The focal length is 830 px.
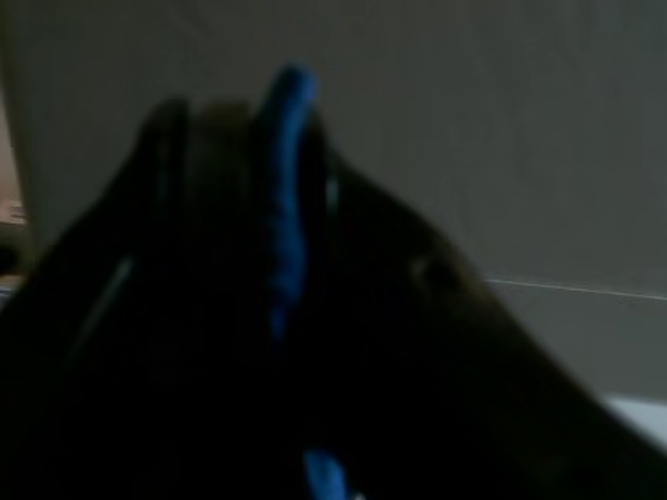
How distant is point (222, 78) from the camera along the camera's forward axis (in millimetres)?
525

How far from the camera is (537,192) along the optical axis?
545mm

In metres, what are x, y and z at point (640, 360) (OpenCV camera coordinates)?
(0.208, 0.073, 0.605)

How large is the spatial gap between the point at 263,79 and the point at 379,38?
0.078m

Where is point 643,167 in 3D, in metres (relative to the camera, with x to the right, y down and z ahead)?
(0.188, -0.052, 0.528)

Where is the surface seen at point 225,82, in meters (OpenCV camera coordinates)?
(-0.071, -0.108, 0.526)

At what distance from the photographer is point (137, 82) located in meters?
0.533

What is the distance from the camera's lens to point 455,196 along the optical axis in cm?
55.3

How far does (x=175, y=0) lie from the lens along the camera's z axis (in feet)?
1.638

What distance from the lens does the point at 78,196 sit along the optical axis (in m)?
0.588

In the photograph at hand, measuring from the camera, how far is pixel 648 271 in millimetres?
567

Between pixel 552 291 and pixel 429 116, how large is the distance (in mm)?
152

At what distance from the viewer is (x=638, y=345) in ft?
1.964

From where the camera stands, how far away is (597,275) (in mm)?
573
